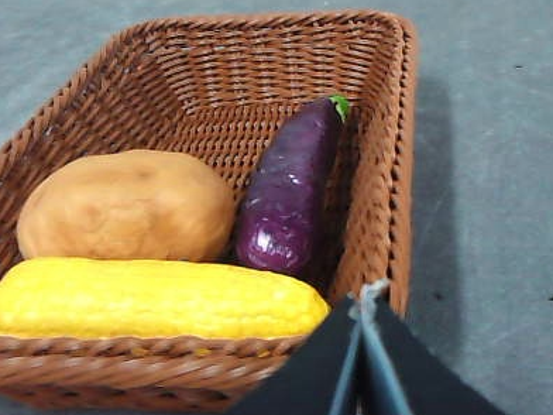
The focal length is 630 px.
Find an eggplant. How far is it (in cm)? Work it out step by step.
Pixel: (278, 222)
Opposite edges: (253, 172), (324, 187)
Apparent size = sqrt((324 - 253)^2 + (187 - 172)^2) = 73 px
True size ≈ 3.3 cm
Distance = focal length * true size / apparent size = 630 * 3.3 / 73 = 28.5 cm
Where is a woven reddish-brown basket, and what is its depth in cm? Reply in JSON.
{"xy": [203, 88], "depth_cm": 42.5}
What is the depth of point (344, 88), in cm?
41.6
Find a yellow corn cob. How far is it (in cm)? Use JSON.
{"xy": [45, 297], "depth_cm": 23.1}
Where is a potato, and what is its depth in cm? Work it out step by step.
Pixel: (134, 202)
Opposite edges: (26, 202), (235, 206)
Apparent size = sqrt((235 - 26)^2 + (206 - 202)^2) = 209 px
True size ≈ 8.5 cm
Distance = focal length * true size / apparent size = 630 * 8.5 / 209 = 25.6 cm
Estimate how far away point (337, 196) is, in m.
0.340
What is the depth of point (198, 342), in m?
0.192
